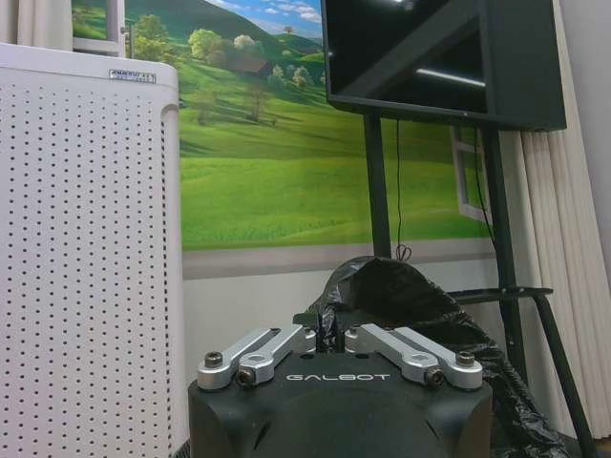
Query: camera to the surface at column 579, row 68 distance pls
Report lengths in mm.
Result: 1558
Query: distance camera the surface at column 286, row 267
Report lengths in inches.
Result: 47.7
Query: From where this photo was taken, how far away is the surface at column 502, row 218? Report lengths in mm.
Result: 1372
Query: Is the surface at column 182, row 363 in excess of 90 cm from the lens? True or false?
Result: False.
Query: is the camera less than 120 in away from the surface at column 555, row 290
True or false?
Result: True.
